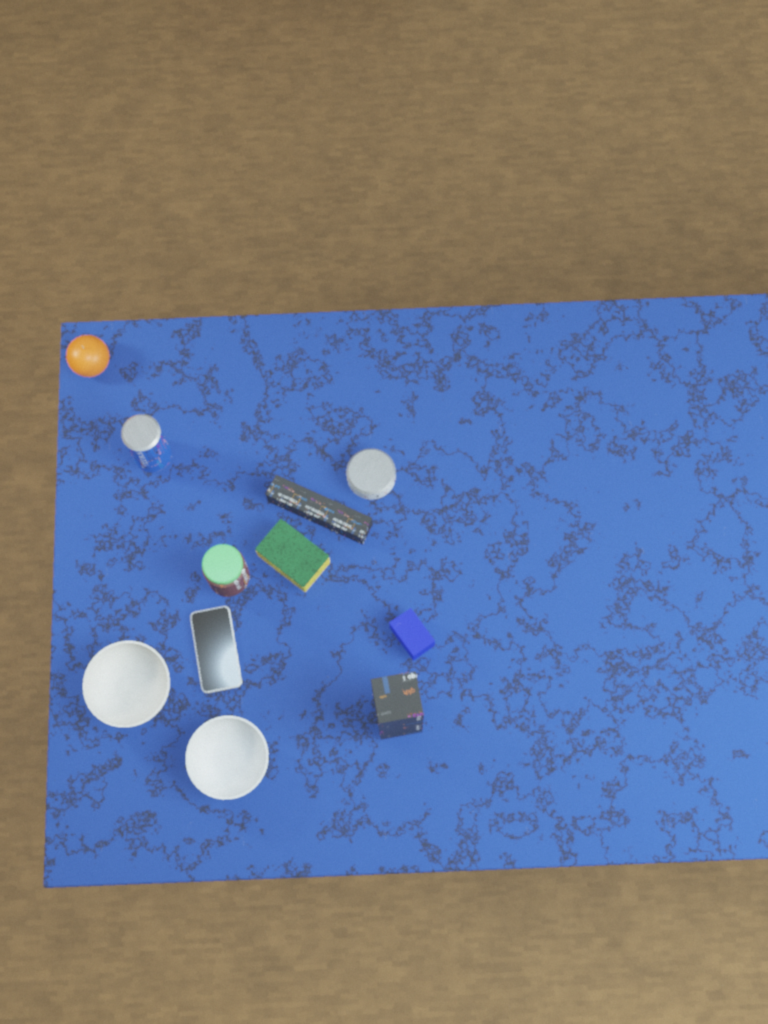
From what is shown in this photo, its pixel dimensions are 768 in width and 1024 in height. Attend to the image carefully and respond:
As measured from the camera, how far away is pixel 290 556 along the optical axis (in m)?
2.32

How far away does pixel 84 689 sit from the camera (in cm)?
225.0

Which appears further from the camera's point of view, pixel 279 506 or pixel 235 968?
pixel 235 968

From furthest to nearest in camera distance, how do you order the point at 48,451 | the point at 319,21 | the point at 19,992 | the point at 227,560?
the point at 319,21
the point at 48,451
the point at 19,992
the point at 227,560

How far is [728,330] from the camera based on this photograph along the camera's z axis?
247.5 centimetres

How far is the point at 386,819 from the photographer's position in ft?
7.33

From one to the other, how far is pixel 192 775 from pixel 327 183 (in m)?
1.76

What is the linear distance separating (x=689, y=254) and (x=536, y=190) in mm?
412

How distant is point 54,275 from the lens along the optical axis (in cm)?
338.1

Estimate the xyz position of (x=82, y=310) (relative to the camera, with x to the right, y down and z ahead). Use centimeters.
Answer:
(-73.7, -49.3, 335.3)

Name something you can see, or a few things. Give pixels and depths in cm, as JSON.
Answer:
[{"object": "block", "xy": [412, 634], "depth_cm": 227.9}]

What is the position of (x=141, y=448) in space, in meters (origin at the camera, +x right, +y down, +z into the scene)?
(-0.406, -0.106, 2.297)

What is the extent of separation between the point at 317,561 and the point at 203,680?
27.6cm

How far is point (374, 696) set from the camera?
209.8 centimetres

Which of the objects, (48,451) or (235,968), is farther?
(48,451)

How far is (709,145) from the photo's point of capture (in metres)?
3.46

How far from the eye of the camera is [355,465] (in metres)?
2.37

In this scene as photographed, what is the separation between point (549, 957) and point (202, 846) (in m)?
1.02
